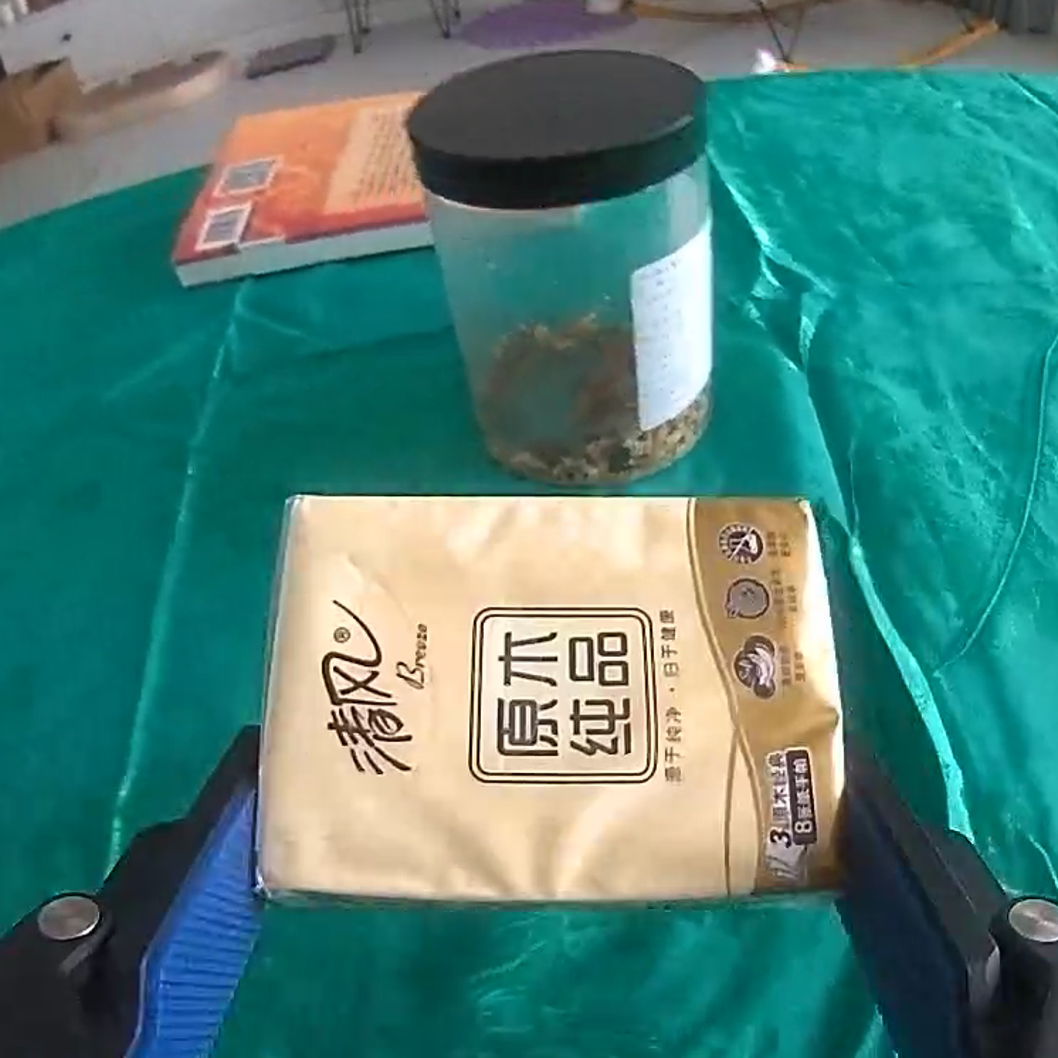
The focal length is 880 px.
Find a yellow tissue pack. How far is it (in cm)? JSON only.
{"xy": [552, 695], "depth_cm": 10.3}
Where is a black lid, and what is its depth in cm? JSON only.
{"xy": [560, 126], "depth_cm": 20.6}
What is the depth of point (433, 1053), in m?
0.170
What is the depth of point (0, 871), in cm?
20.8
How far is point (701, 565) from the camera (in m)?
0.112
